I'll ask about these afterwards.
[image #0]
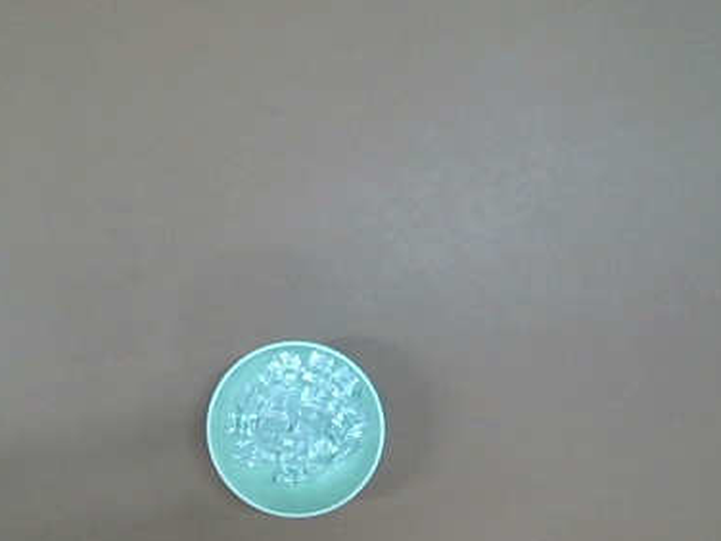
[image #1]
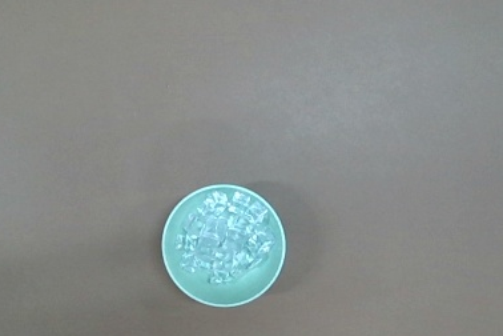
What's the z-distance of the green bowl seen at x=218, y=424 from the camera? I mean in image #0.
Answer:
Roughly 57.2cm.
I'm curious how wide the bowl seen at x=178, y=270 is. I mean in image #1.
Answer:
Roughly 13.6cm.
